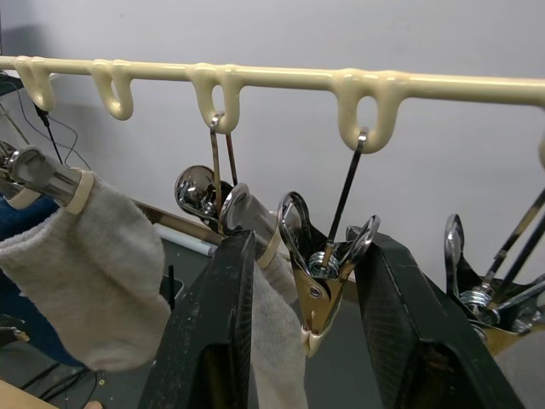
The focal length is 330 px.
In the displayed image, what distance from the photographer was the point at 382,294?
0.251 feet

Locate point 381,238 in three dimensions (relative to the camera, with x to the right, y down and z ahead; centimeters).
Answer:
(2.8, 1.0, 8.8)

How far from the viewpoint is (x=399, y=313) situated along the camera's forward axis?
0.067 metres

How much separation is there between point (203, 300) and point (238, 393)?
2.0cm

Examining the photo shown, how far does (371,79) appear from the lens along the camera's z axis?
0.097 metres

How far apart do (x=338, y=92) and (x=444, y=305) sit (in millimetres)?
68

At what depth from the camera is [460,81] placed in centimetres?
8.6

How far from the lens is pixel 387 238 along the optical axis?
8.8 centimetres

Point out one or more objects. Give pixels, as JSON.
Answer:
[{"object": "metal clip", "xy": [319, 289]}]

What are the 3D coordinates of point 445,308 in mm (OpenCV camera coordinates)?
(34, 21, 66)

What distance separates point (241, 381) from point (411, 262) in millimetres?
46

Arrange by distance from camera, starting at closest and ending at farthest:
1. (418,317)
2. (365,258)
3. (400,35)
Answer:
(418,317)
(365,258)
(400,35)

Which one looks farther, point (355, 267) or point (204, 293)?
point (355, 267)

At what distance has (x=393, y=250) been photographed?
0.082 metres

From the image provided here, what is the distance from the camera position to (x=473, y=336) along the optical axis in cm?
6.2

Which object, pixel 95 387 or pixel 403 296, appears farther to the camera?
pixel 95 387

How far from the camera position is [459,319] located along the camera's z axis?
0.064 metres

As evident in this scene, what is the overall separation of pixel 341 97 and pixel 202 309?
0.076 m
